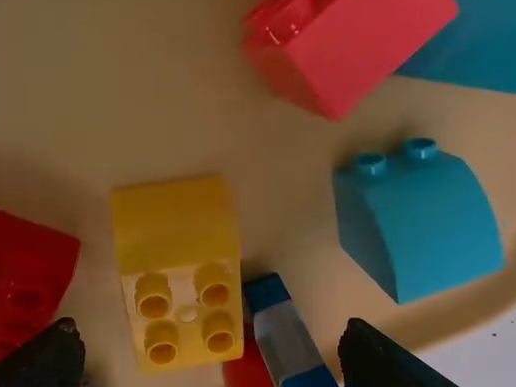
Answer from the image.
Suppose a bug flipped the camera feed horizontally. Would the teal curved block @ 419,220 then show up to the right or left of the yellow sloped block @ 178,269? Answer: left
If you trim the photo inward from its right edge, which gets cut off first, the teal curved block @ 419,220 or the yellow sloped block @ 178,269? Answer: the teal curved block
